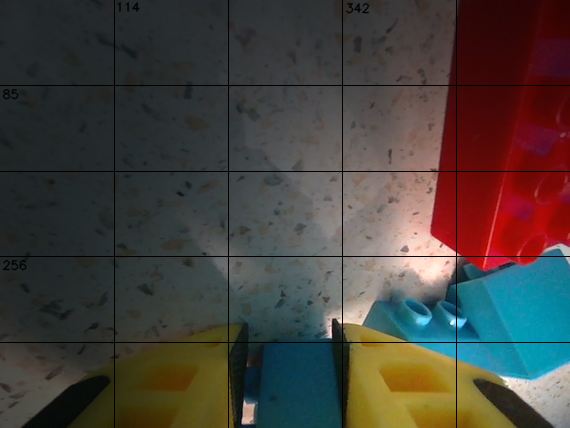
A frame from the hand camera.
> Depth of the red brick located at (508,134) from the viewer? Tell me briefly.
About 7.0 centimetres.
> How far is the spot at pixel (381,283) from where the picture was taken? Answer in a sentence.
It's roughly 10.2 centimetres from the lens.
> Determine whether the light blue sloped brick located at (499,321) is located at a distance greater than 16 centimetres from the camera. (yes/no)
no
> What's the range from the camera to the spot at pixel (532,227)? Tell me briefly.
7.9 centimetres.
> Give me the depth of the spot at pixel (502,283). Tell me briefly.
Estimated at 10.1 centimetres.
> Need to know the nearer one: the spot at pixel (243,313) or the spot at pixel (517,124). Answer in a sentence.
The spot at pixel (517,124) is closer to the camera.
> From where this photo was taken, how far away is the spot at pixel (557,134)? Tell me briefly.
Around 7.3 centimetres.
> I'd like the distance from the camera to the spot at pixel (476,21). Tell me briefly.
7.0 centimetres.
